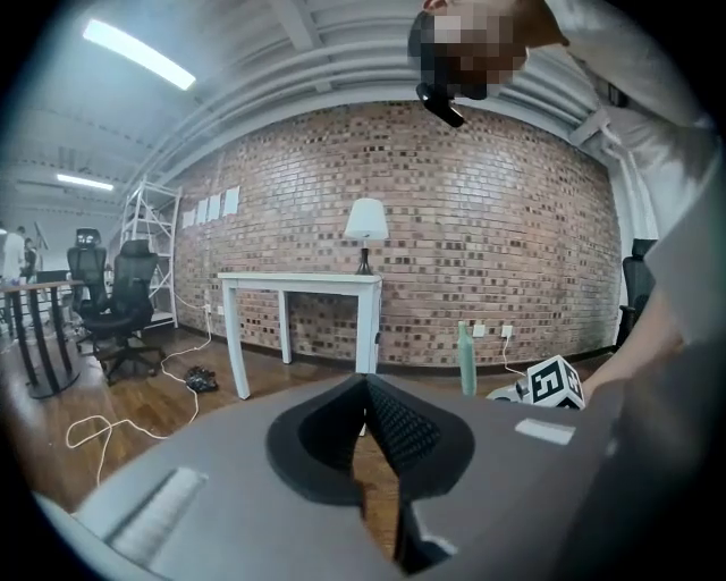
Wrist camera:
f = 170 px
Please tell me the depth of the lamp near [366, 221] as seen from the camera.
The estimated depth of the lamp near [366, 221] from the camera is 734 millimetres.
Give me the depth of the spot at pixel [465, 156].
From where the picture was taken, the spot at pixel [465, 156] is about 1033 millimetres away.
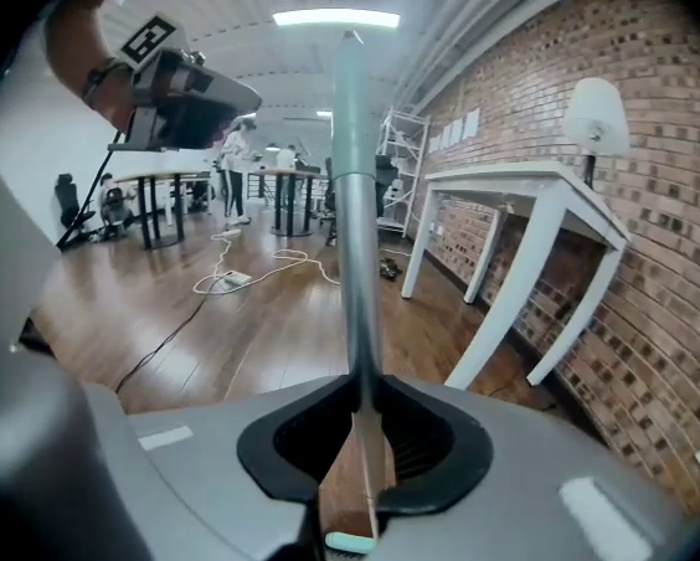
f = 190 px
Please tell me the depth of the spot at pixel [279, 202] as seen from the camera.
The estimated depth of the spot at pixel [279, 202] from the camera is 2404 millimetres.
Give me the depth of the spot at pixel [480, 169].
From where the picture was taken, the spot at pixel [480, 169] is about 458 millimetres away.
